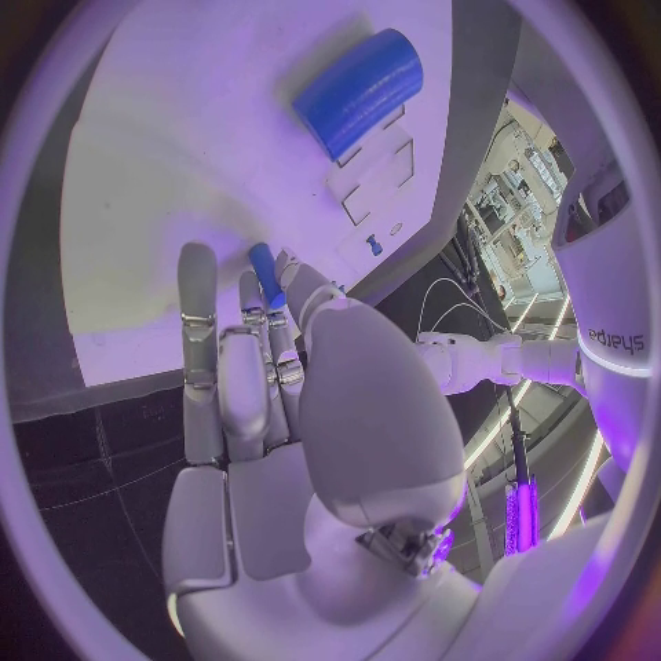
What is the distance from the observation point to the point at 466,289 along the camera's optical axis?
0.621 m

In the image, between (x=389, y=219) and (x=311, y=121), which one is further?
(x=389, y=219)

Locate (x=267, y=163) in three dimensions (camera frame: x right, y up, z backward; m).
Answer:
(-0.033, 0.079, -0.090)

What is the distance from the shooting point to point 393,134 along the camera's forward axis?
0.095m

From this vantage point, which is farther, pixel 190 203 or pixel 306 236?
pixel 306 236

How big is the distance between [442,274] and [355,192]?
2.333 ft

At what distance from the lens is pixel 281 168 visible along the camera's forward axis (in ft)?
0.322

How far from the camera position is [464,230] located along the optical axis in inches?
21.87

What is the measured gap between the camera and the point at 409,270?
0.569 meters

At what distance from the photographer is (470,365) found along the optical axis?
332mm

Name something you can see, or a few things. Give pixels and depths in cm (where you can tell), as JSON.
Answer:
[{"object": "cylinder", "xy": [358, 92]}, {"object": "peg", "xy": [265, 276], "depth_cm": 12.5}]

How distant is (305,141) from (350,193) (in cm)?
4.7

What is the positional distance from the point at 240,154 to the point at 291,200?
0.051 m

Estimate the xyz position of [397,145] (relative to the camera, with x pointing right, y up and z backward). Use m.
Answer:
(0.053, 0.107, -0.103)

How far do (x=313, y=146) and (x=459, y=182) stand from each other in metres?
0.296

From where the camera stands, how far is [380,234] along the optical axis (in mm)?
236

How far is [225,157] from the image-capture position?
73 mm

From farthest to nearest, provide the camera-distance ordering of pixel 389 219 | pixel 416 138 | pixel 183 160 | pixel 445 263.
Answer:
pixel 445 263
pixel 389 219
pixel 416 138
pixel 183 160
